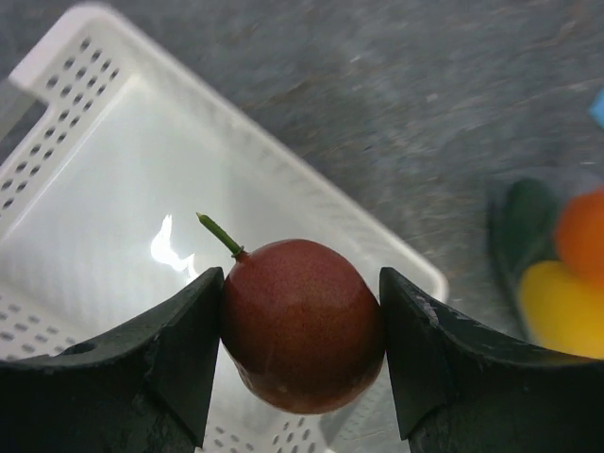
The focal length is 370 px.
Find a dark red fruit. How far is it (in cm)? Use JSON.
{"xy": [302, 349], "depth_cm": 11.4}
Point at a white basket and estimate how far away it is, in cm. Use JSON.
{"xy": [105, 216], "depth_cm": 28.7}
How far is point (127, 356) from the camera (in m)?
0.07
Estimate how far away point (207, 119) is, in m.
0.27
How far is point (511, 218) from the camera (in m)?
0.33
